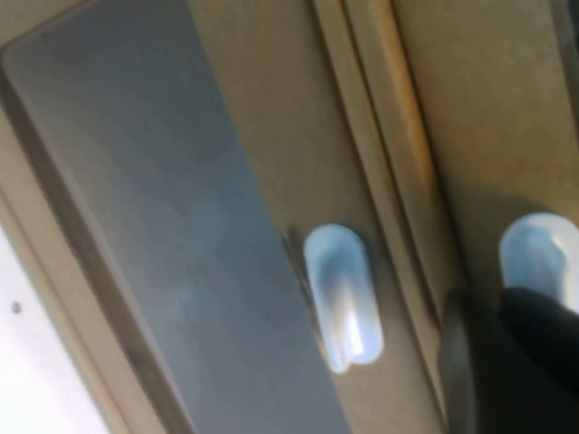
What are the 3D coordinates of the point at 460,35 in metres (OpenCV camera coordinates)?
(0.032, -0.034, 0.098)

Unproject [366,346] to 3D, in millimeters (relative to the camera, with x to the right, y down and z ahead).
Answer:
(19, 28, 125)

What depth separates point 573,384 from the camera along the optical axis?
0.243 feet

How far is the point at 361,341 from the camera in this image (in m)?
0.125

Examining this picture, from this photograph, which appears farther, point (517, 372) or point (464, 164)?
point (464, 164)

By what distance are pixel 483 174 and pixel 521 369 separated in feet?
0.137

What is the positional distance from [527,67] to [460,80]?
1.1cm

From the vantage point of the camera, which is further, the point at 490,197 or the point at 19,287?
the point at 19,287

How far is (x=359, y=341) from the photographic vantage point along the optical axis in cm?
12.5

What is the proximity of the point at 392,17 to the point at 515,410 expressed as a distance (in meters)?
0.071

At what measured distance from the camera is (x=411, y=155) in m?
0.108

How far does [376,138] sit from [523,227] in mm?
32

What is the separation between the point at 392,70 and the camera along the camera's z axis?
104mm

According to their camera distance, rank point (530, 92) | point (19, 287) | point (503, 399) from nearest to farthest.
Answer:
point (503, 399), point (530, 92), point (19, 287)

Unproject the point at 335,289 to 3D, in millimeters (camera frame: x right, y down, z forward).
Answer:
(12, 15, 121)

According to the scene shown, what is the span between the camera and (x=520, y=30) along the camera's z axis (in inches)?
3.70

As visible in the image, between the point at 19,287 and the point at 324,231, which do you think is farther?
the point at 19,287

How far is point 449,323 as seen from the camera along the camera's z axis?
111 mm

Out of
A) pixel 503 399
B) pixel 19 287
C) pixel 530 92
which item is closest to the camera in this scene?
pixel 503 399

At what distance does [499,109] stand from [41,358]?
17.7 cm

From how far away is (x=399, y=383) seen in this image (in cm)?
13.0

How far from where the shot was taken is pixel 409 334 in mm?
124

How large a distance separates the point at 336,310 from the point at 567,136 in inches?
2.26
